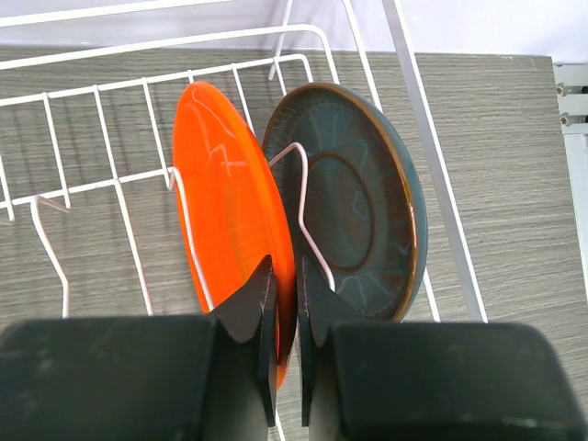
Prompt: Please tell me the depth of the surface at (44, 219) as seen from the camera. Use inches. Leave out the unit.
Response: 9.2

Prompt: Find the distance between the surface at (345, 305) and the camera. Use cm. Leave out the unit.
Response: 9.1

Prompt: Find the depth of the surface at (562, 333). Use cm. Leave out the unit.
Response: 30.6

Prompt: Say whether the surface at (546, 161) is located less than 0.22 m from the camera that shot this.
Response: No

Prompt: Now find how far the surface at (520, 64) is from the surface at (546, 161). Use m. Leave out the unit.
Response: 0.090

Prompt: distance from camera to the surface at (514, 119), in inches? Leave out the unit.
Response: 12.4

